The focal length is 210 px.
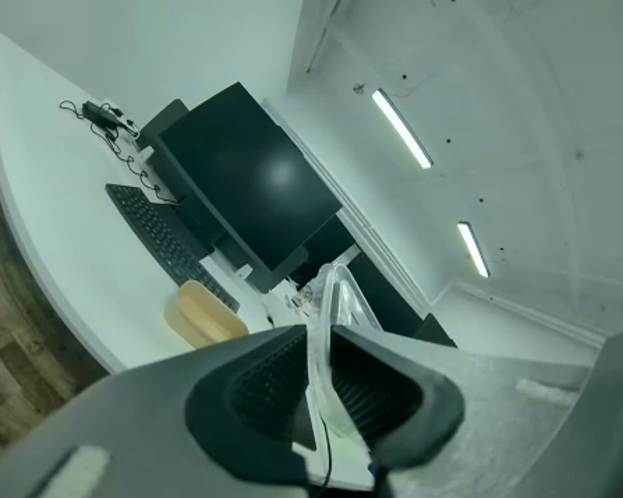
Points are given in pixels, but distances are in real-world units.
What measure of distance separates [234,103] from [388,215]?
333.3cm

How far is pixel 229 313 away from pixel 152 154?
0.649m

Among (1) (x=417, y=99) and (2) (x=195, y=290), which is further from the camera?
(1) (x=417, y=99)

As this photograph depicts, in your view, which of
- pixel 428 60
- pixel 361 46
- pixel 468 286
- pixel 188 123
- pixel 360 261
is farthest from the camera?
pixel 468 286

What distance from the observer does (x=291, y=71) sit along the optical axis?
256.7 cm

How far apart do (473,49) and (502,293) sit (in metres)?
3.668

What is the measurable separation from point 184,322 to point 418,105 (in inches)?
123.19

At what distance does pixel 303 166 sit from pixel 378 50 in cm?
278.9

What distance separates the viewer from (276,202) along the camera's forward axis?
59.1 centimetres

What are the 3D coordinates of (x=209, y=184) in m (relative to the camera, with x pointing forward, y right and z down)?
(0.536, -0.286, -0.173)

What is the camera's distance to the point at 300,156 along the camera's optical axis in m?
0.596

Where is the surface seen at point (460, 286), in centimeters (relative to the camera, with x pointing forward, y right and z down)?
(356.6, 284.9, 79.7)

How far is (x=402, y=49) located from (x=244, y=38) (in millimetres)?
1817

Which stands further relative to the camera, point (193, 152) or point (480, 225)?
point (480, 225)

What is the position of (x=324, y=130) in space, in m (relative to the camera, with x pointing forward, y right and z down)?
(3.130, 0.205, -1.955)

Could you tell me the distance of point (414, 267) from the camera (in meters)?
3.658

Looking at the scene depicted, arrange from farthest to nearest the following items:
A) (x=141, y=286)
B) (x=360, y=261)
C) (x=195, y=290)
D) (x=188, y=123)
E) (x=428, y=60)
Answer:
(x=428, y=60)
(x=360, y=261)
(x=188, y=123)
(x=195, y=290)
(x=141, y=286)

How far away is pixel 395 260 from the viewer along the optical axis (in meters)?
3.325

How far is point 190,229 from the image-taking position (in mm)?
610

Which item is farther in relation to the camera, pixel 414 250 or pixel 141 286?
pixel 414 250

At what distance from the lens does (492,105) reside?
144.7cm

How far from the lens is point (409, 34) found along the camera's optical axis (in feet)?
4.911

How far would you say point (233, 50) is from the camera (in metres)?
1.387
